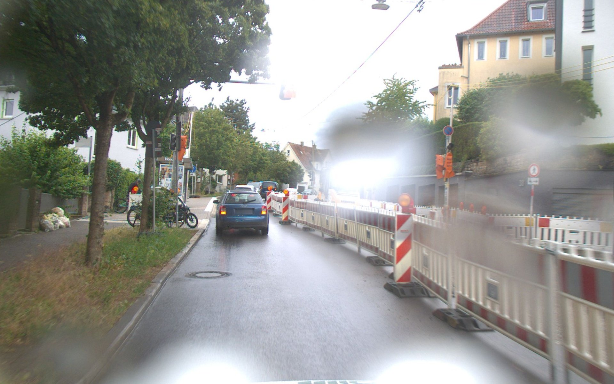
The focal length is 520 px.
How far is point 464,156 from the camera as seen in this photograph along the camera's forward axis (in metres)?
24.3

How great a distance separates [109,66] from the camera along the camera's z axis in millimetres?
8156

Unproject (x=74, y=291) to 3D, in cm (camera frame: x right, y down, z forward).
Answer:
(-303, 124, 658)

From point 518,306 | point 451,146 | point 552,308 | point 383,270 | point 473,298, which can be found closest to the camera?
point 552,308

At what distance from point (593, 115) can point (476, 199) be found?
5529 mm

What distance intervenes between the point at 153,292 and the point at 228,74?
11216 millimetres

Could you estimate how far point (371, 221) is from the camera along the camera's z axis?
11669 millimetres

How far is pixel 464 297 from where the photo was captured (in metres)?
6.28

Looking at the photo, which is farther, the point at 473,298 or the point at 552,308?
the point at 473,298

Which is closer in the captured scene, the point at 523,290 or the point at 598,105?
the point at 523,290

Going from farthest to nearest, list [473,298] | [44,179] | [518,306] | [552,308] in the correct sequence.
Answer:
1. [44,179]
2. [473,298]
3. [518,306]
4. [552,308]

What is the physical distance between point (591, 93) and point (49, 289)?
17987 millimetres

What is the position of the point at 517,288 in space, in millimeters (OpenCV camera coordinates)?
(1964, 901, 4927)

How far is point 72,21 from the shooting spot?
17.7 ft

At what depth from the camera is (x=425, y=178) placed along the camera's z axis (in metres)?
27.6

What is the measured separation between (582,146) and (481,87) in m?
21.3

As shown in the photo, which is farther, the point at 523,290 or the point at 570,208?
the point at 570,208

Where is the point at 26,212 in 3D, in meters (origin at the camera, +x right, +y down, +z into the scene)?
(-8.17, 0.65, 14.80)

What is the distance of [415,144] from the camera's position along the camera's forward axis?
3021 cm

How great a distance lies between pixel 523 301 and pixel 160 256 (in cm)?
673

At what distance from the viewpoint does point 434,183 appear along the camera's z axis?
26927 mm

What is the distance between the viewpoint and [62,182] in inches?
692

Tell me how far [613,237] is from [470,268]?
46.0ft
